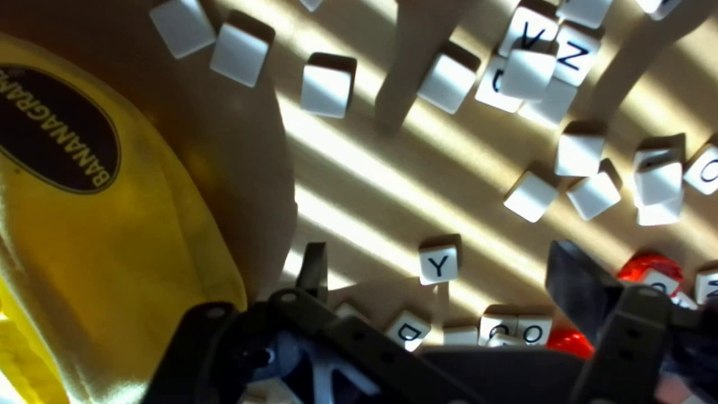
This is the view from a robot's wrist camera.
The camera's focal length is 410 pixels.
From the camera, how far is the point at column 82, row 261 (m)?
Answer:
approximately 0.139 metres
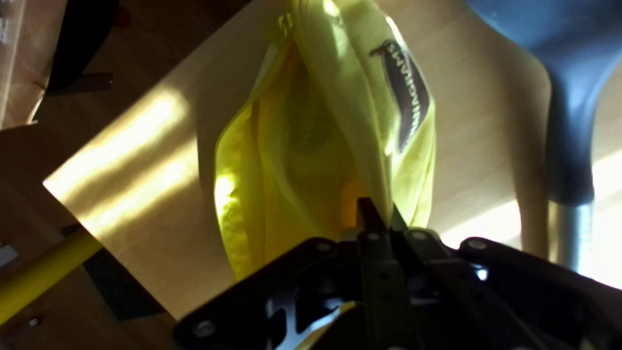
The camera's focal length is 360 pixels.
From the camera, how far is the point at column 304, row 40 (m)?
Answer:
approximately 0.145 metres
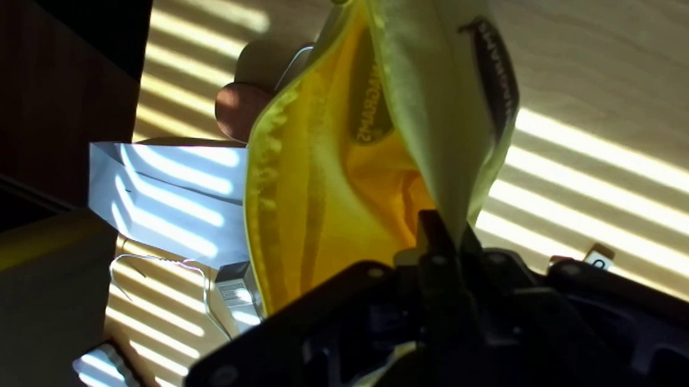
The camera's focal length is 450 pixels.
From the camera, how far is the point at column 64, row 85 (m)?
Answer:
approximately 1.391 metres
